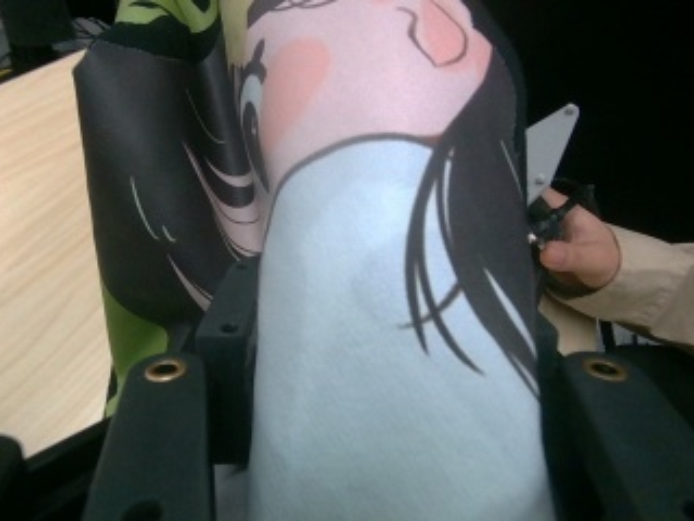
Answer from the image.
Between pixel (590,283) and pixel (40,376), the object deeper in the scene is pixel (590,283).
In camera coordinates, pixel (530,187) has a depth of 311 mm.
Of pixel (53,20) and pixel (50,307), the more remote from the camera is pixel (53,20).
